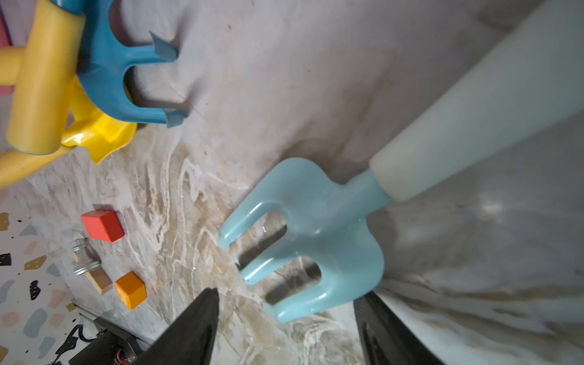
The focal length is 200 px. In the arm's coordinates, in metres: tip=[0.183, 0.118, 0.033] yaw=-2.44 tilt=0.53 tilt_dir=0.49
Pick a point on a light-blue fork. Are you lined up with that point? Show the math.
Light-blue fork: at (316, 240)
Going straight down, the gripper lands at: (309, 265)
Offset right in the image ≈ 0.006 m
Offset up in the image ≈ 0.025 m
Image right, in the arm's axes = (cos(yaw), sin(yaw)) = (cos(-2.44), sin(-2.44)) = (-0.764, -0.645)
Image up, in the arm's axes = (-sin(yaw), cos(yaw)) = (0.645, -0.764)
Move = offset right · image right + offset up · image up = 0.006 · (-0.764, -0.645) + 0.025 · (0.645, -0.764) = (0.012, -0.023) m
Target = tip + move = (0.183, 0.118) + (0.012, -0.023) = (0.195, 0.095) m
Distance to move = √(0.012² + (-0.023)²) = 0.026 m
Lined up (within 0.02 m)? 0.026 ≥ 0.02, so no
